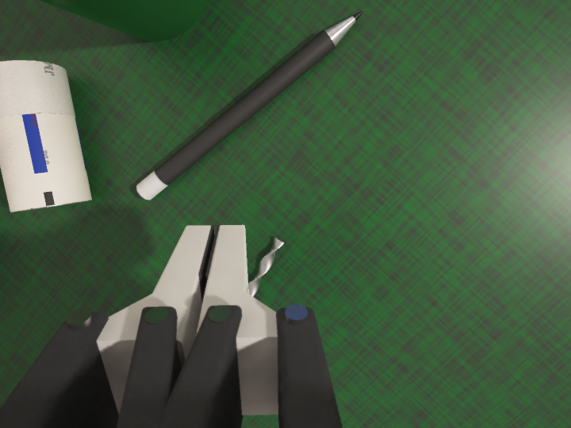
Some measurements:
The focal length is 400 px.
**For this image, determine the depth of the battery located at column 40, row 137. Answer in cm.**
16.8 centimeters

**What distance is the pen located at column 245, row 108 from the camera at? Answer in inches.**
6.9 inches

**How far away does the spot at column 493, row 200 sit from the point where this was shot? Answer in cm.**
17.6 centimeters

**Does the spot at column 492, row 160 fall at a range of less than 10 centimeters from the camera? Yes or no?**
no

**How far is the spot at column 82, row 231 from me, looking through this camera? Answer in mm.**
202 millimeters

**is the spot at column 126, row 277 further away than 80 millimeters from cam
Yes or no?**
yes

